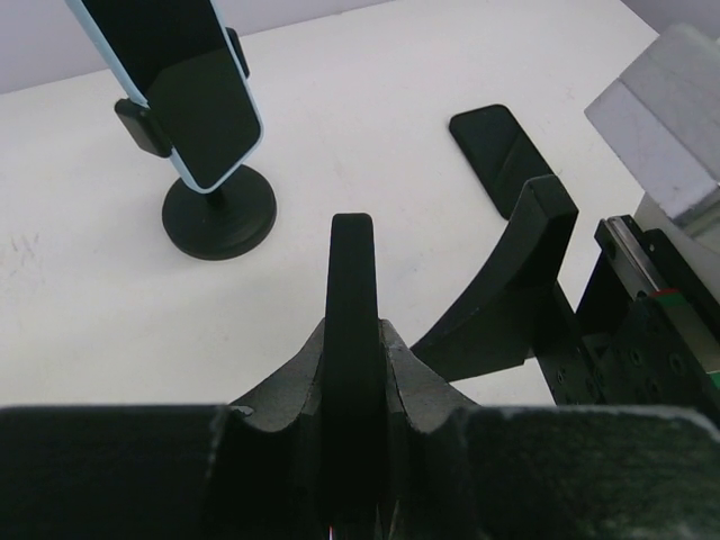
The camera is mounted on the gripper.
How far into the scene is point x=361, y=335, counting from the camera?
About 9.6 centimeters from the camera.
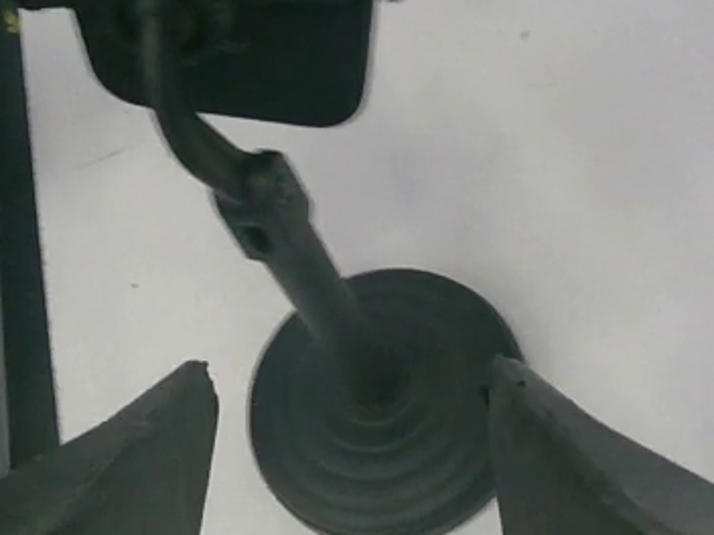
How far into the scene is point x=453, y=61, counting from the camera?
About 40.2 centimeters from the camera.
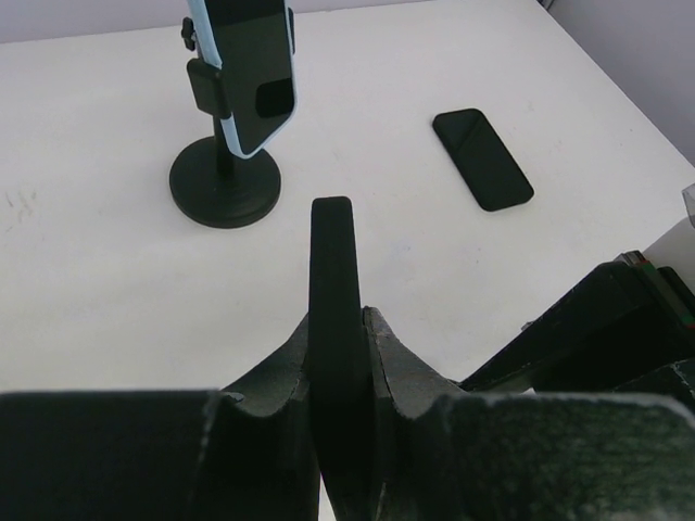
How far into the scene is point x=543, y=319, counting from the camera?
About 17.9 centimeters from the camera.
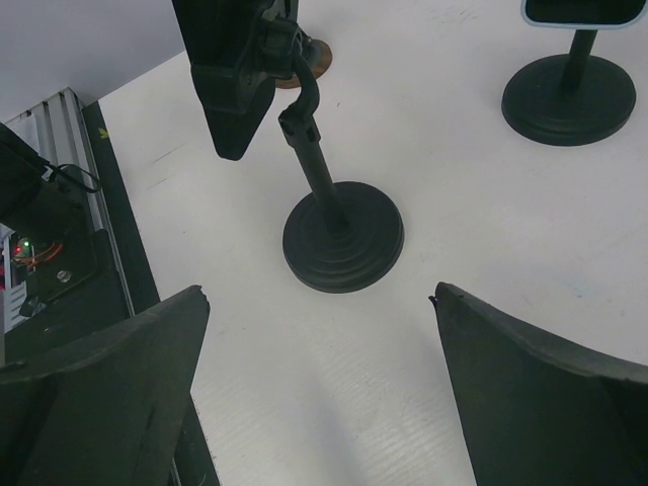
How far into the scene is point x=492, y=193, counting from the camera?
About 35.4 centimeters from the camera.
